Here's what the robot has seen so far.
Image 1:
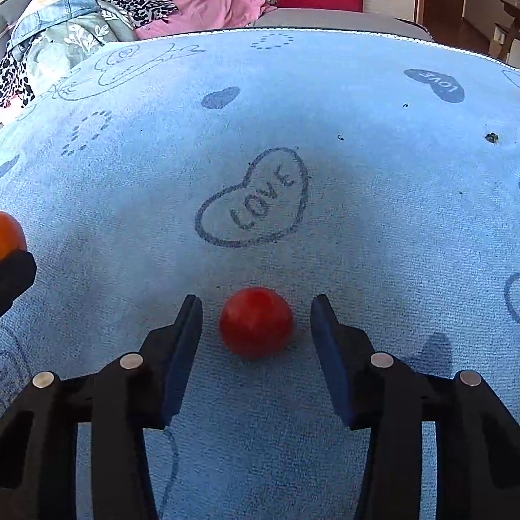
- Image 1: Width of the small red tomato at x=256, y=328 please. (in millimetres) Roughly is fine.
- ~30 millimeters.
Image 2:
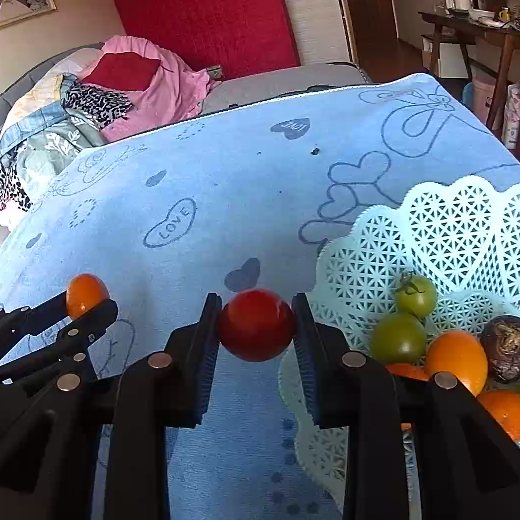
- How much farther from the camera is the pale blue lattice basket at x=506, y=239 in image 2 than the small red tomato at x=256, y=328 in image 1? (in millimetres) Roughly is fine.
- 48 millimeters.
